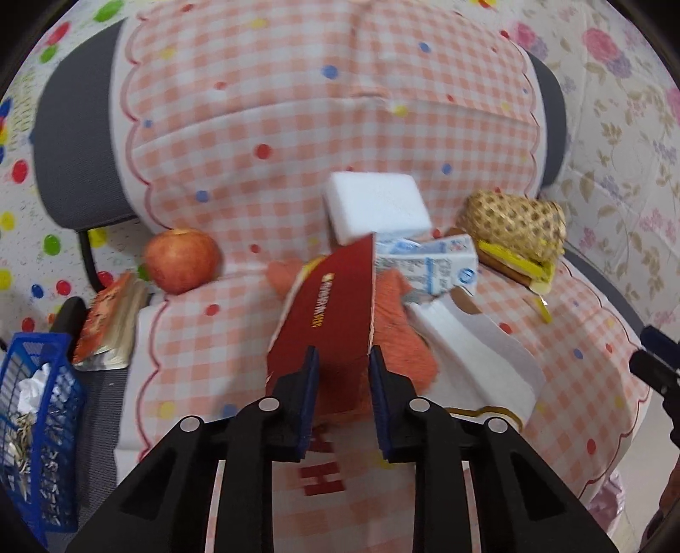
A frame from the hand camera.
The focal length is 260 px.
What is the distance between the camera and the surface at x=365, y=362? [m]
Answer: 0.114 metres
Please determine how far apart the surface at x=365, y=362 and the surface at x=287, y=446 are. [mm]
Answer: 58 millimetres
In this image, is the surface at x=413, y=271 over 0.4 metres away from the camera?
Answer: No
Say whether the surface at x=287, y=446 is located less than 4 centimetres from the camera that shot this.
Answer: No
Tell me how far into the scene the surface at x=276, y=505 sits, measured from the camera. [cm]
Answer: 10.4 centimetres
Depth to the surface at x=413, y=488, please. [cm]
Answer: 10.8 centimetres
